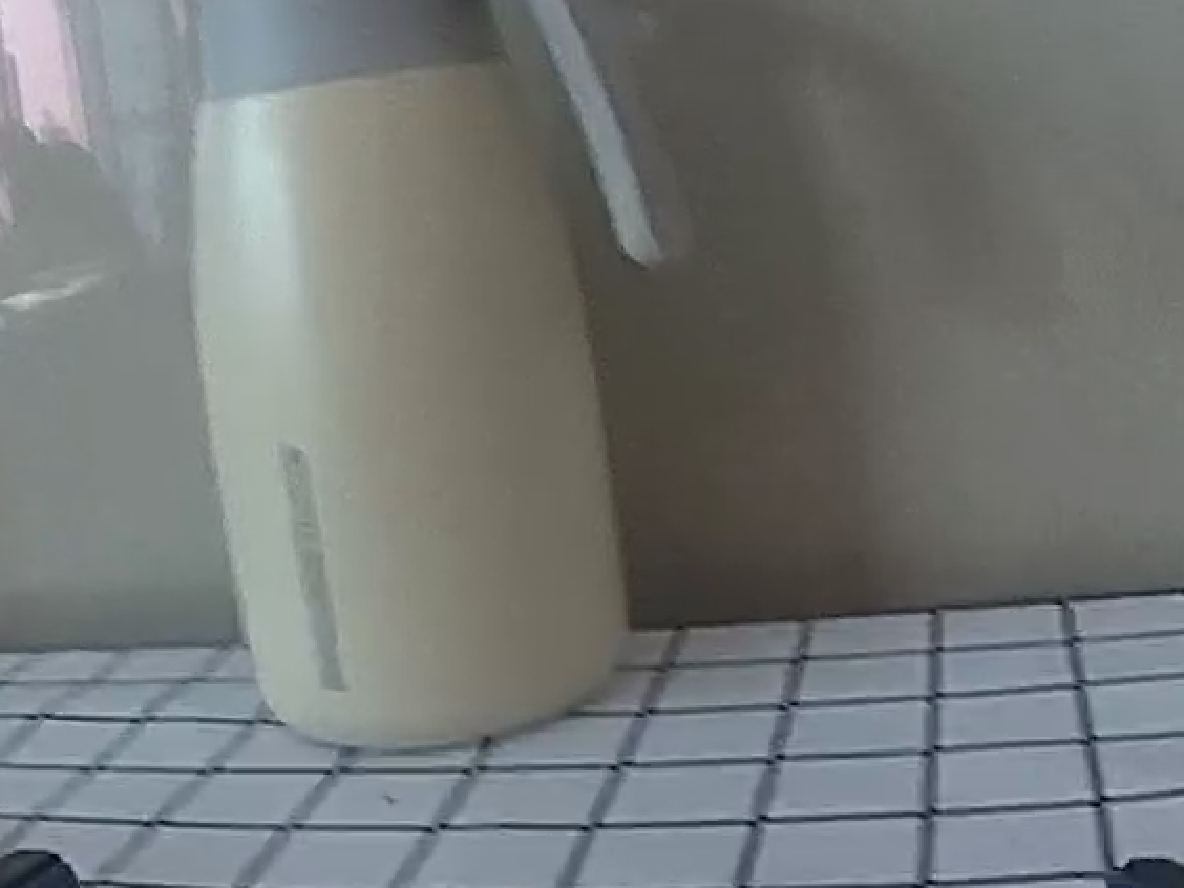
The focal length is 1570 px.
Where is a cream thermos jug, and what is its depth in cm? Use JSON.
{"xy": [383, 282], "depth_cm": 47.4}
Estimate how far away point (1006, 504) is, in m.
0.583
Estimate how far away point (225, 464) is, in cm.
51.5
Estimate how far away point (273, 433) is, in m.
0.489
